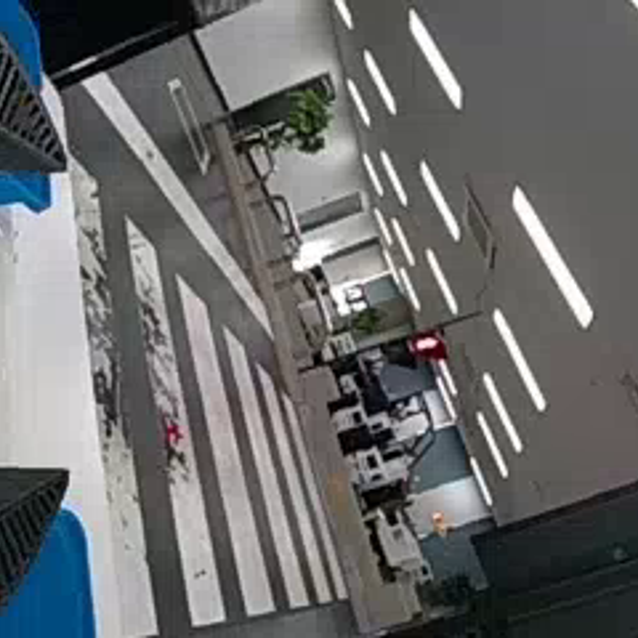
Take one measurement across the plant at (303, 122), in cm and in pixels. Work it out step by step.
Physical size ≈ 86.1 cm
Opposite edges: (297, 147), (311, 90)
Size in pixels = √((311 - 297)² + (147 - 90)²) = 59 px
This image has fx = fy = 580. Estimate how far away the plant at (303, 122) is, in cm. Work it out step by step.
Distance = focal length × physical size / size in pixels = 580 × 86.1 / 59 = 846.4 cm
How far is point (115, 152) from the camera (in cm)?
372.7
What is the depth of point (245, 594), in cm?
316.8
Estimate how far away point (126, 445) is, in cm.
242.6
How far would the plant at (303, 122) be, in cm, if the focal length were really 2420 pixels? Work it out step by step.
Distance = focal length × physical size / size in pixels = 2420 × 86.1 / 59 = 3531.6 cm
